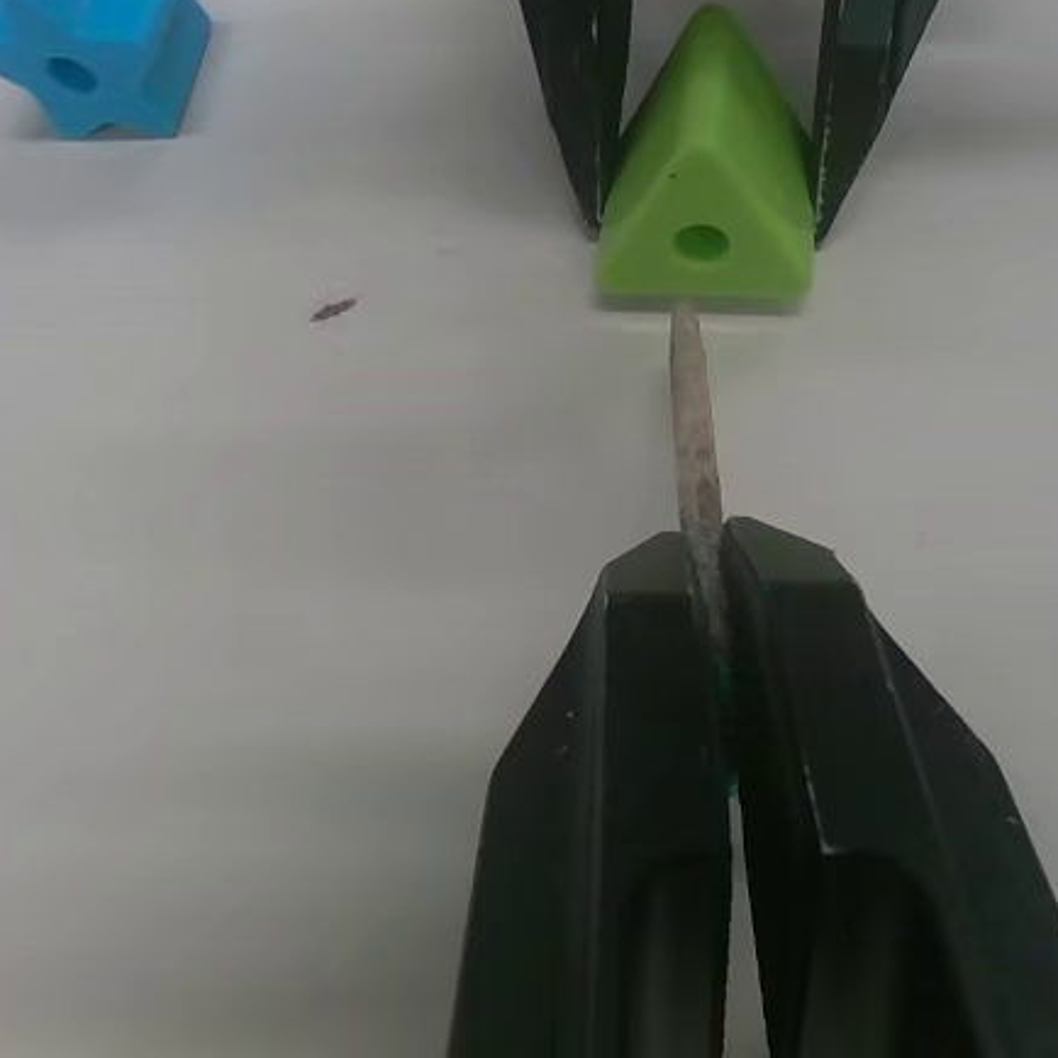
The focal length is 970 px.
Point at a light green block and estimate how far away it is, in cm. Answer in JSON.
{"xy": [710, 218], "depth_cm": 12.9}
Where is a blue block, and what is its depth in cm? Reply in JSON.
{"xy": [88, 23], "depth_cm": 15.1}
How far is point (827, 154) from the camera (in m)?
0.134
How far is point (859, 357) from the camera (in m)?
0.137
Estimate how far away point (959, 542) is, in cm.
12.3
